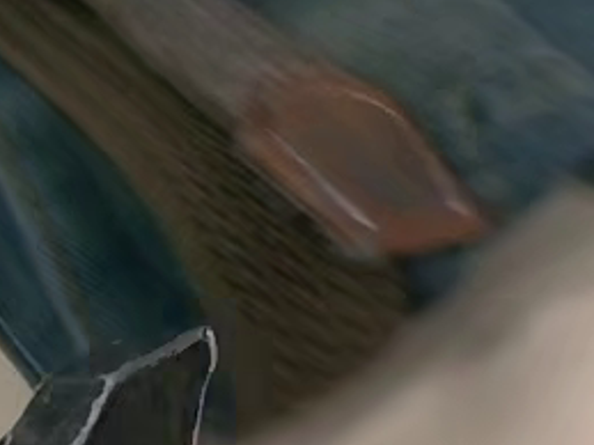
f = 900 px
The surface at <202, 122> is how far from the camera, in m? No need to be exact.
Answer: The z-distance from the camera to the surface at <202, 122> is 0.14 m.
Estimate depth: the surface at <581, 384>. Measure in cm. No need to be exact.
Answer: Along the camera's viewing axis, the surface at <581, 384> is 15 cm out.
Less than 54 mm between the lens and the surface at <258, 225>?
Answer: No
